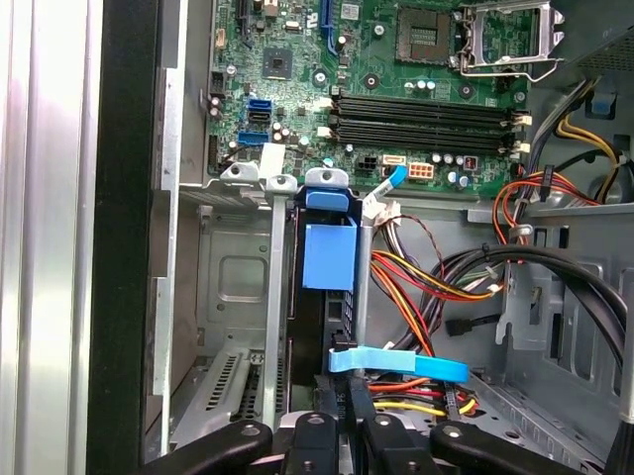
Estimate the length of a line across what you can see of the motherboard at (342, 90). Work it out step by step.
Physical span ≈ 24.4 cm
Opposite edges: (209, 82), (525, 101)
Span in pixels = sqrt((525 - 209)^2 + (101 - 82)^2) = 317 px
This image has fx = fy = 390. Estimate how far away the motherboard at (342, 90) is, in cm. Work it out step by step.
Distance = focal length * physical span / span in pixels = 390 * 24.4 / 317 = 30.0 cm
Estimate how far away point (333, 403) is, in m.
0.147
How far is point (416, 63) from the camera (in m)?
0.300
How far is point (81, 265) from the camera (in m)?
0.305
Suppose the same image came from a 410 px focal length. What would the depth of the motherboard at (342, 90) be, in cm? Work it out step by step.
Distance = focal length * physical span / span in pixels = 410 * 24.4 / 317 = 31.6 cm
